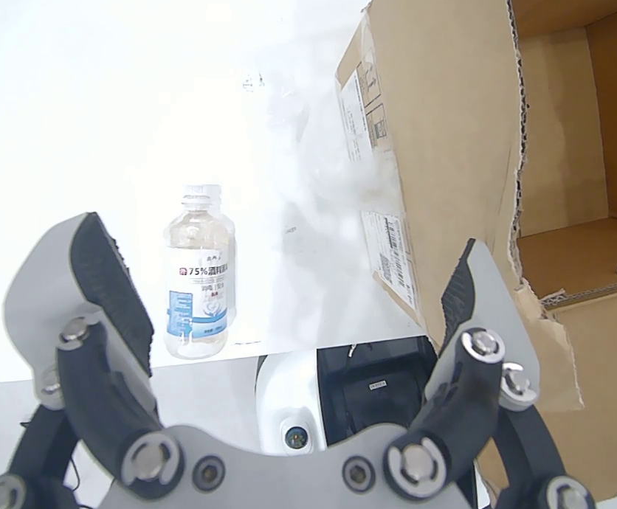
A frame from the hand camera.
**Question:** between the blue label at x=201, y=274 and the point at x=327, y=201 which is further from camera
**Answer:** the point at x=327, y=201

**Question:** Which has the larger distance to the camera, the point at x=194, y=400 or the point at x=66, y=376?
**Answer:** the point at x=194, y=400

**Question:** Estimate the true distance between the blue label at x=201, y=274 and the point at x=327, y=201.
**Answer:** 16.2 cm

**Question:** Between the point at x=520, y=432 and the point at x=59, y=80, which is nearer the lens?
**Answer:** the point at x=520, y=432

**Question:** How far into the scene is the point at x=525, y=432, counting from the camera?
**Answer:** 8.3 cm

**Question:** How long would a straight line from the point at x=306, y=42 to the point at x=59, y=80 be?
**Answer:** 27.2 cm

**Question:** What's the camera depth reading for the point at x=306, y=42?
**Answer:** 36.2 cm

